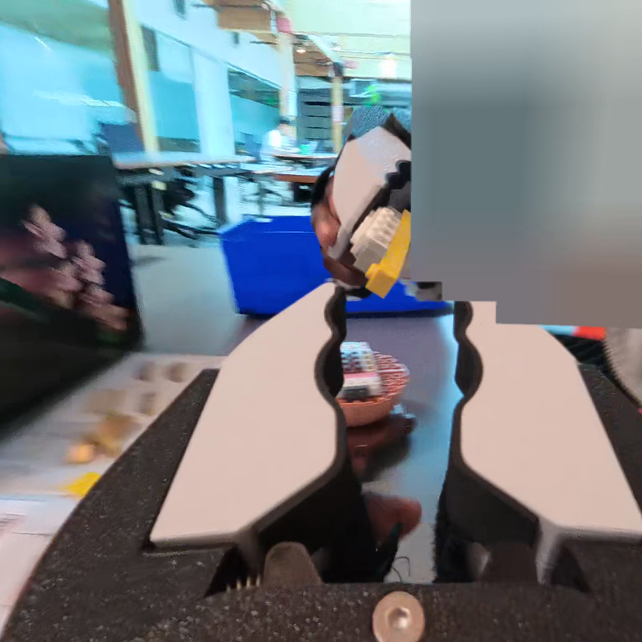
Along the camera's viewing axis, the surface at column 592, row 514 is 0.058 m out.
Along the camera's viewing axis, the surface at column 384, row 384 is 0.287 m out.
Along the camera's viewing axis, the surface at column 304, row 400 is 0.087 m out.
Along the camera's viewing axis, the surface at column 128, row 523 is 0.071 m out.
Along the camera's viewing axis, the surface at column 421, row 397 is 0.372 m out.
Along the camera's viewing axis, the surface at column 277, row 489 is 0.071 m out.
